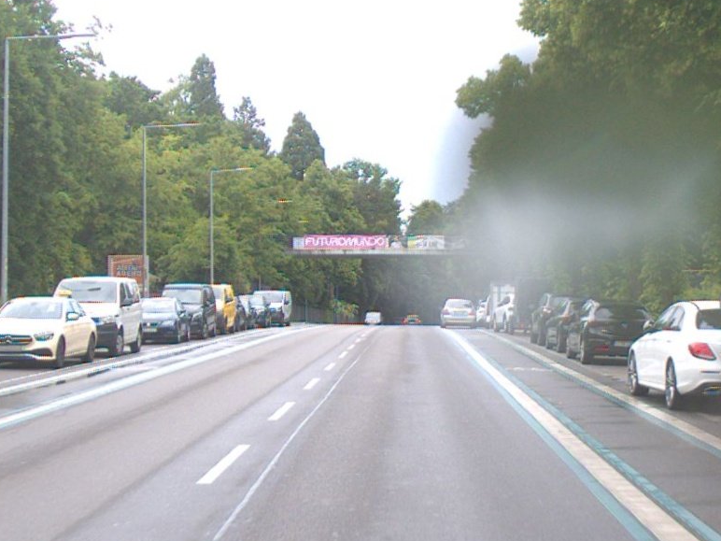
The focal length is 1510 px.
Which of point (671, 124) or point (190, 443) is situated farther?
point (671, 124)

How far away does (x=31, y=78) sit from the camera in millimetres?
53890

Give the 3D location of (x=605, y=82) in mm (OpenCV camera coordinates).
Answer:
(6863, -5011, 41997)

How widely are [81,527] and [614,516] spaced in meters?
3.54

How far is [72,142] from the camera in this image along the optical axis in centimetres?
5931

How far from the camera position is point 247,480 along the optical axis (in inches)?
471

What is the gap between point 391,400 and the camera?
20.5m

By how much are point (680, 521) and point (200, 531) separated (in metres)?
3.18

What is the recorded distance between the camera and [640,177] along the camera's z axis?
42.3 metres

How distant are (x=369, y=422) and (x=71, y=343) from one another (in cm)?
1765

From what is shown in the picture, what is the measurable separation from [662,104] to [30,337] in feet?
49.4

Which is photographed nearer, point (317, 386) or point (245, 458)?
point (245, 458)

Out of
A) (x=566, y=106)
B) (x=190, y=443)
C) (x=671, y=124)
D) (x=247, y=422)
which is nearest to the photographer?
(x=190, y=443)

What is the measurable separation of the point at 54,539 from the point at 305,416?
8.54 metres

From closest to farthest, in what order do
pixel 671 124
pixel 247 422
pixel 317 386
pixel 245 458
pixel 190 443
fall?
pixel 245 458 → pixel 190 443 → pixel 247 422 → pixel 317 386 → pixel 671 124

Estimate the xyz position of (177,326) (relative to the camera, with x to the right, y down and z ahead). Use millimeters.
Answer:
(-5930, 1730, 49537)

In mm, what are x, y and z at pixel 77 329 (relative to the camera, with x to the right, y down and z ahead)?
(-6282, 1249, 33897)

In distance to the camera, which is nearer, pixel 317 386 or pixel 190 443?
pixel 190 443

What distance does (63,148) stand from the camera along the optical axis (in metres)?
55.9

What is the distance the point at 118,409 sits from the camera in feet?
64.8

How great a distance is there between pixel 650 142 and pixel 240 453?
30063 mm

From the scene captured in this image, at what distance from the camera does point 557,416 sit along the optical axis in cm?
1834

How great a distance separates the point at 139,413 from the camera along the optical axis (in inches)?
745
